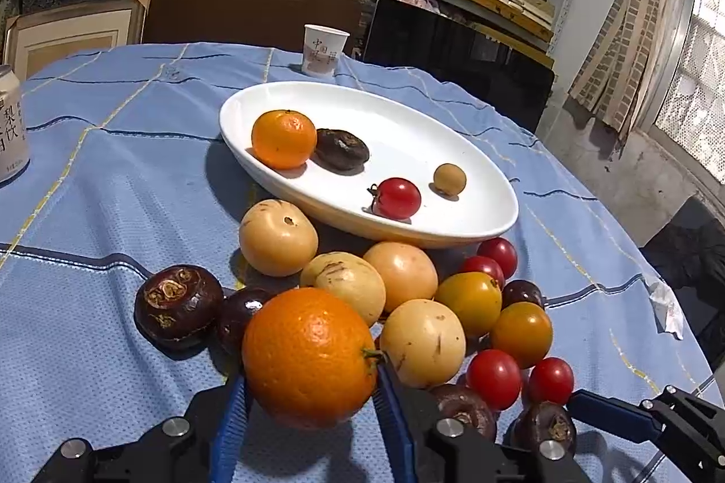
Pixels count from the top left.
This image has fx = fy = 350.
* **the paper cup at (324, 44) distance from the white oval plate at (406, 142):** 26 centimeters
* **the large orange at (308, 345) measured width:** 4 centimeters
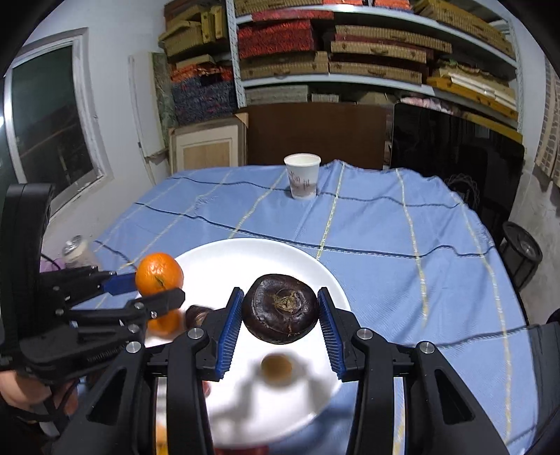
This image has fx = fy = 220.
* **the white oval plate at (249, 413) distance from the dark fruit at (280, 307):** 14 centimeters
* **the dark fruit at (280, 307) measured width:** 4 centimeters
